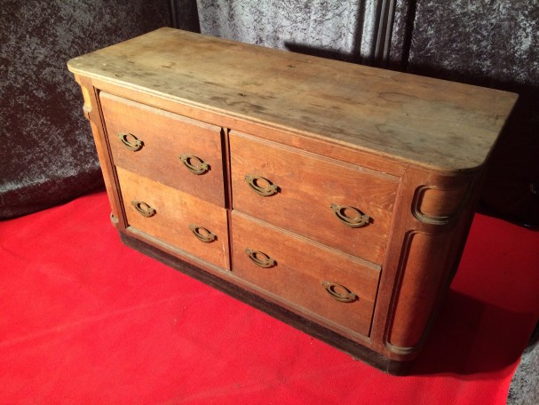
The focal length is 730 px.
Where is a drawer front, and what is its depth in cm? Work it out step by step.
Pixel: (313, 195)
Edges: (232, 162), (388, 226)
Apparent size = sqrt((388 - 232)^2 + (226 - 162)^2) = 169 px
True size: about 41.7 cm
Depth = focal length * true size / apparent size = 730 * 41.7 / 169 = 180.1 cm
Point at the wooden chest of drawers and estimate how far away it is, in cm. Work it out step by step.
Pixel: (292, 178)
Edges: (68, 64), (463, 245)
Apparent size = sqrt((463 - 68)^2 + (245 - 64)^2) = 434 px
True size: about 112.4 cm
Depth = focal length * true size / apparent size = 730 * 112.4 / 434 = 189.1 cm
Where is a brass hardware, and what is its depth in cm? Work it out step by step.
Pixel: (349, 219)
Edges: (329, 207), (368, 223)
Apparent size = sqrt((368 - 329)^2 + (223 - 207)^2) = 42 px
True size: about 10.0 cm
Depth = focal length * true size / apparent size = 730 * 10.0 / 42 = 173.8 cm
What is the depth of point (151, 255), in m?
2.393
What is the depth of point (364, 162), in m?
1.685
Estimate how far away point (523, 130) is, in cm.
232.7
